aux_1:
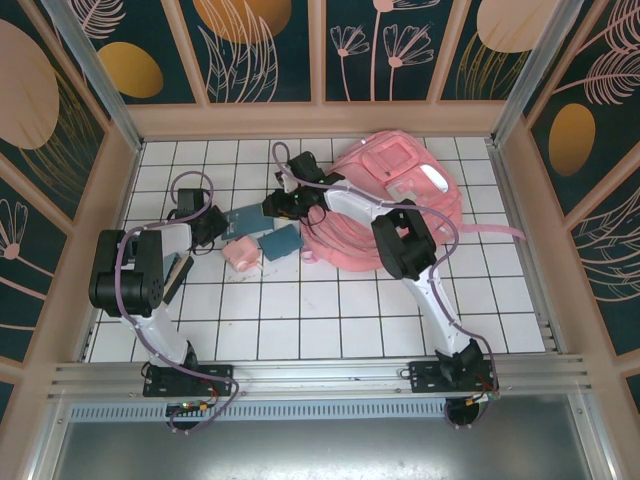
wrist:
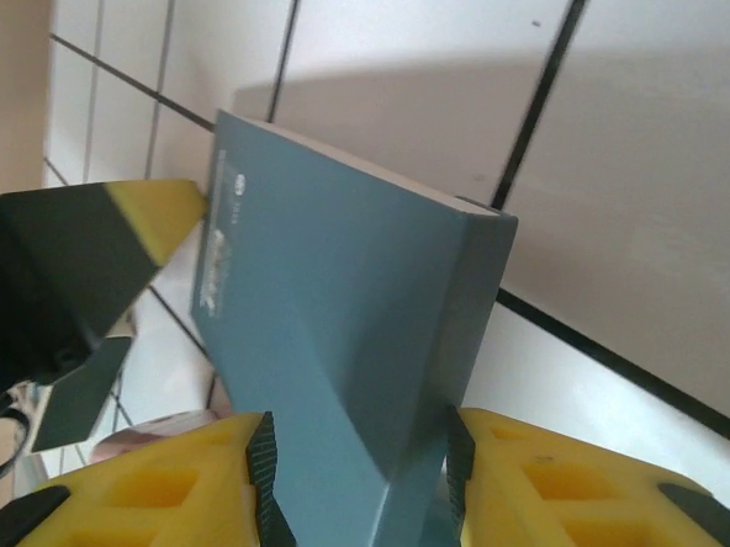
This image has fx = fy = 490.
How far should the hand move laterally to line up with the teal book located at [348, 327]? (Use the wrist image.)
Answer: Left by 0.2 cm
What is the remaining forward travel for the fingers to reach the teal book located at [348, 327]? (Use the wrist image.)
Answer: ~1.9 cm
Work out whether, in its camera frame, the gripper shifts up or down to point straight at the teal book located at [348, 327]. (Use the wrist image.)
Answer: Up
